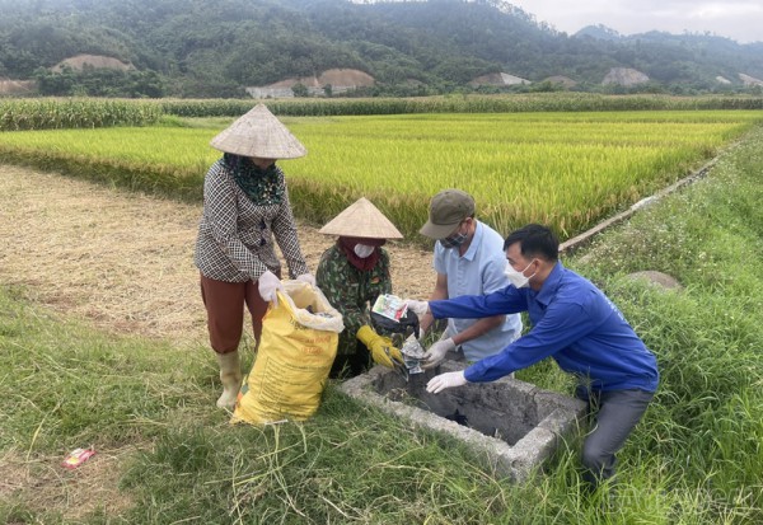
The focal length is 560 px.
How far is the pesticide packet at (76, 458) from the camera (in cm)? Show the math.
Edge pixels: (64, 467), (91, 448)
Physical span ≈ 14.1 cm
Span in pixels = sqrt((91 - 64)^2 + (467 - 448)^2) = 33 px
Distance = focal length * physical span / span in pixels = 560 * 14.1 / 33 = 239.3 cm
